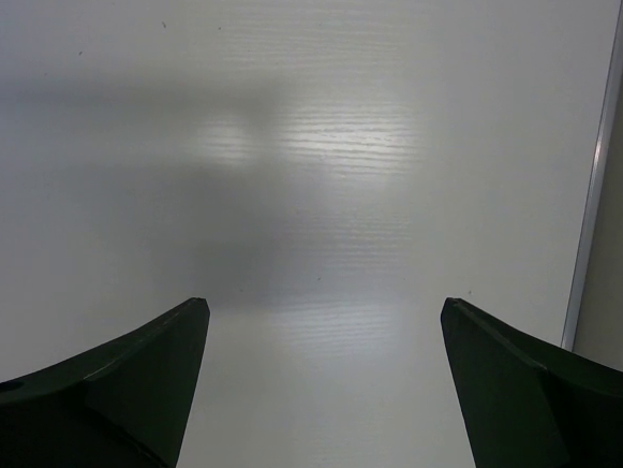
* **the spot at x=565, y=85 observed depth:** 11 in
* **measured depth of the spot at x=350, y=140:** 11 in
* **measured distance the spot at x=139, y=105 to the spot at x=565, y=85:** 11 in
